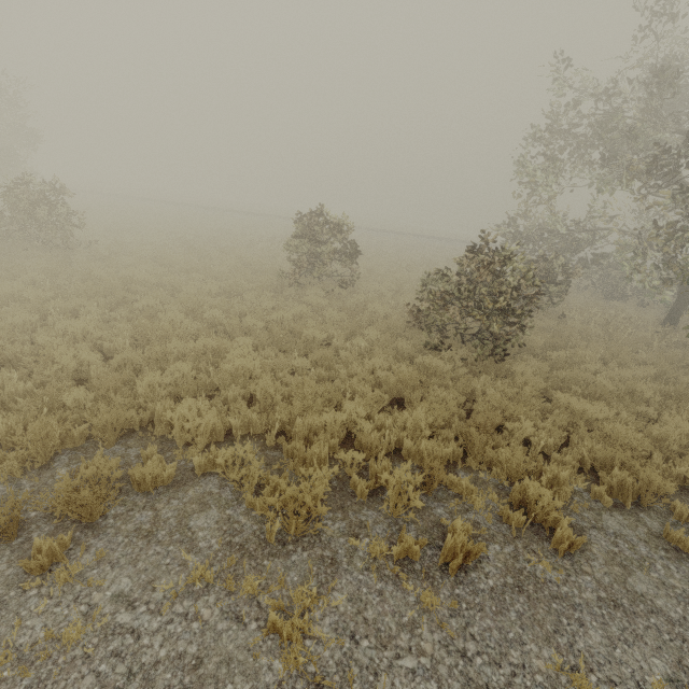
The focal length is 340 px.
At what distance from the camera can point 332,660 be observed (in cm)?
290

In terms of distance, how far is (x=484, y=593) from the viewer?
3.56 m

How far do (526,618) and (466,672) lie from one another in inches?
34.9

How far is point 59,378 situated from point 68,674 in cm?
495

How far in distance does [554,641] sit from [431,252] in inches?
1066

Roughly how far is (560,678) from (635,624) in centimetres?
117

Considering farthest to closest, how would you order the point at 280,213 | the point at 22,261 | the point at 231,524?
the point at 280,213
the point at 22,261
the point at 231,524

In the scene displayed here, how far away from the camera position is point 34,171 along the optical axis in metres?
24.2

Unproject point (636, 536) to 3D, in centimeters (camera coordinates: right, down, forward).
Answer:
(379, 249, 447)

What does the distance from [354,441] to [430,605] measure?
8.34 feet

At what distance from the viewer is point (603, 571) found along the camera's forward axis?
156 inches

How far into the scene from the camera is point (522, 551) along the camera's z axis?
160 inches

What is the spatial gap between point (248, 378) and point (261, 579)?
3866 millimetres

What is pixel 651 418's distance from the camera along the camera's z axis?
24.2 ft

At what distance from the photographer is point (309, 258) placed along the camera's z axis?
13242mm

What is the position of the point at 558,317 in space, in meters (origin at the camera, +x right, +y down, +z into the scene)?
(7.90, -1.01, 12.73)

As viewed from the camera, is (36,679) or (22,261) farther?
(22,261)

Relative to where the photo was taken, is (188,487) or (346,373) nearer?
(188,487)

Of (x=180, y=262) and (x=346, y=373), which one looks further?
(x=180, y=262)

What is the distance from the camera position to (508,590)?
362 centimetres

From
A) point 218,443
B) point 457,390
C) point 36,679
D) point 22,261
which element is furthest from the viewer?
point 22,261

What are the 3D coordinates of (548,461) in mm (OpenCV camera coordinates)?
(3518, 2015, 5941)

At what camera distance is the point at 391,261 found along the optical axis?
22.1m
